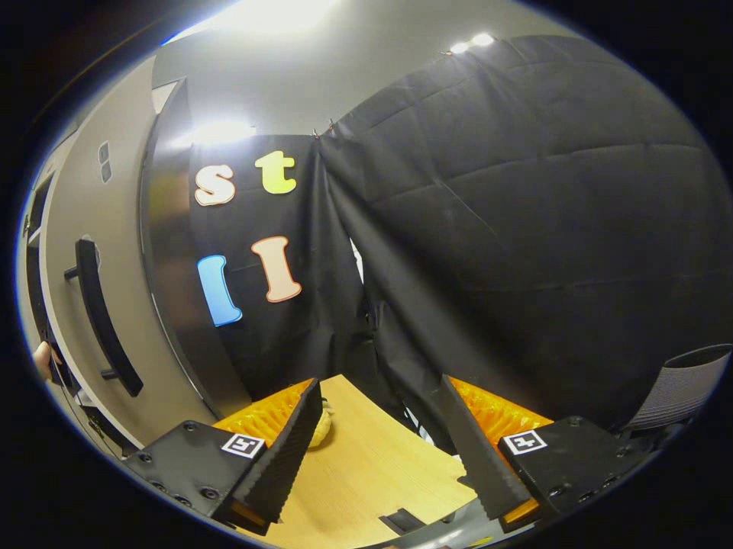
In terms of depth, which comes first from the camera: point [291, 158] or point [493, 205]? point [493, 205]
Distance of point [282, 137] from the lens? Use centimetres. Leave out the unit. 106.4
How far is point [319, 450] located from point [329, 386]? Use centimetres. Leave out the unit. 37.8
